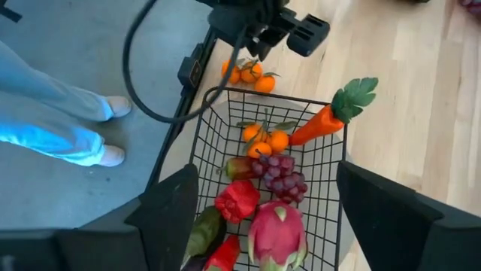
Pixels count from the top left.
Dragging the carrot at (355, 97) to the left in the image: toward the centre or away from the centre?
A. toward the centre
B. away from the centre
A

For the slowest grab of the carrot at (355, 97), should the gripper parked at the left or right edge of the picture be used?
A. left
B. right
A

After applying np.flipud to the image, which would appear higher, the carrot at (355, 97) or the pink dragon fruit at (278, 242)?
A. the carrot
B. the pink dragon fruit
B

